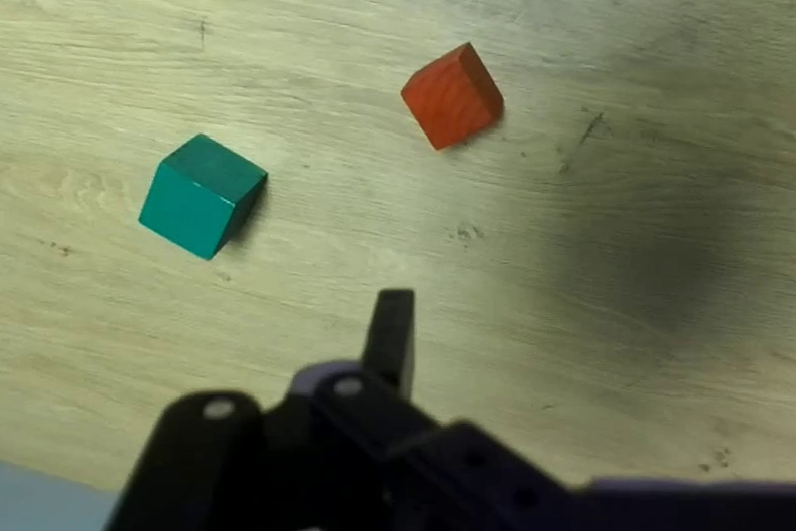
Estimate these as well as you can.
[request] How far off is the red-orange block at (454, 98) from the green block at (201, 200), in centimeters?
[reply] 17 centimeters.
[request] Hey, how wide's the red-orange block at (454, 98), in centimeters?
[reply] 5 centimeters.
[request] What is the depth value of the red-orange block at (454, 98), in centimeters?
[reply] 40 centimeters.
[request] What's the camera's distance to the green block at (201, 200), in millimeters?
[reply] 444 millimeters.
